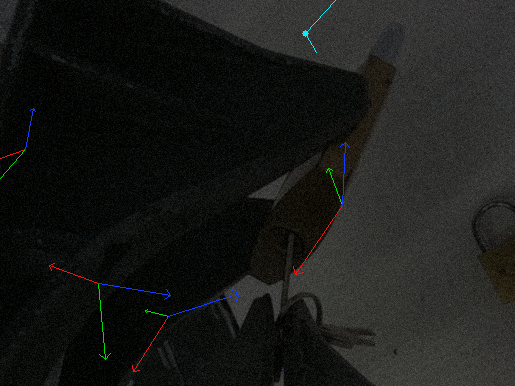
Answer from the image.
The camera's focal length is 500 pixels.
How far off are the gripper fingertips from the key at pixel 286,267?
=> 0.5 inches
